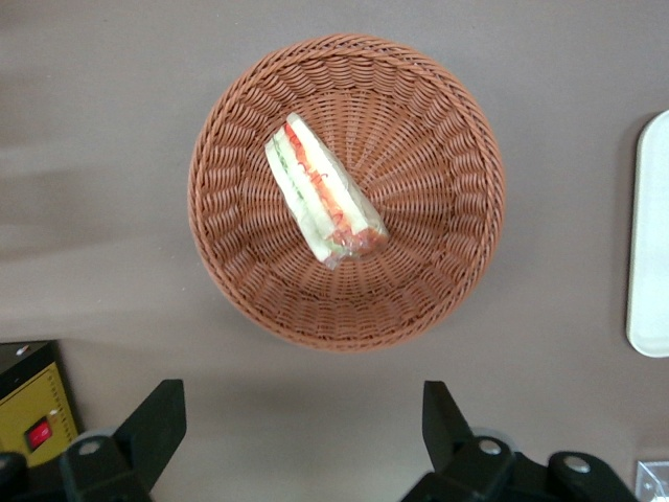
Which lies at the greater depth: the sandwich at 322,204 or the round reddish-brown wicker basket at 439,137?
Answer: the round reddish-brown wicker basket
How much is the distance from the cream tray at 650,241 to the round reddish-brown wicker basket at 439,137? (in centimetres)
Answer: 25.4 centimetres
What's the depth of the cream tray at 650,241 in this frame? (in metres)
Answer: 0.424 metres
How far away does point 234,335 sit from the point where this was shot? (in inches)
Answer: 18.7 inches
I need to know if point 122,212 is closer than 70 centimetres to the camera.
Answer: yes
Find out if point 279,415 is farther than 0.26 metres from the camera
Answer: yes
